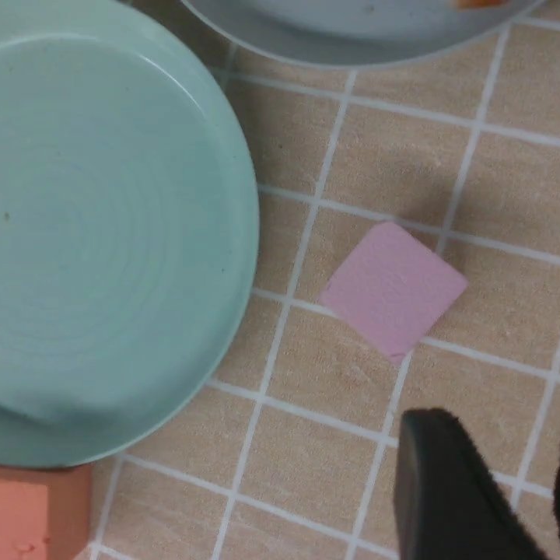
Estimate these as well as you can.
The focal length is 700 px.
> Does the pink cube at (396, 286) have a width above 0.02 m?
Yes.
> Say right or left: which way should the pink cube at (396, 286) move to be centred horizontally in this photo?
Left.
